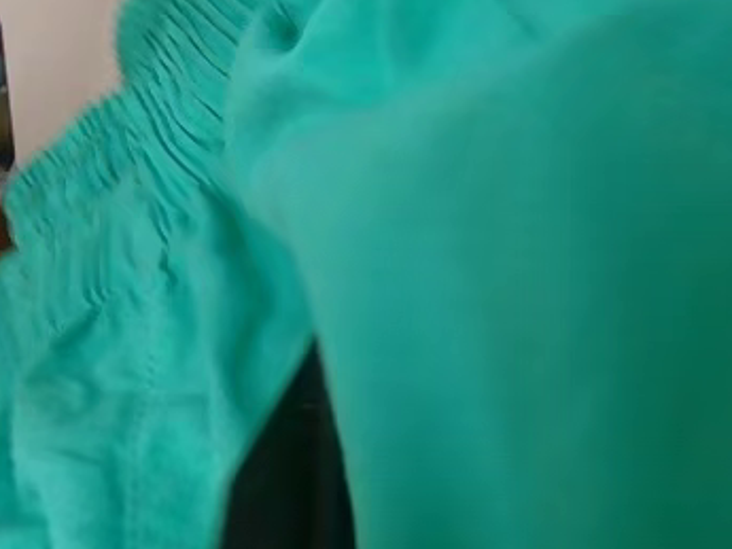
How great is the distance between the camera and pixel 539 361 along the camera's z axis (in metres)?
0.090

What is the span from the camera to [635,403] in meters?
0.090

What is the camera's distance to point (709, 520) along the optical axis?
0.087m

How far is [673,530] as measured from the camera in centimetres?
8.5
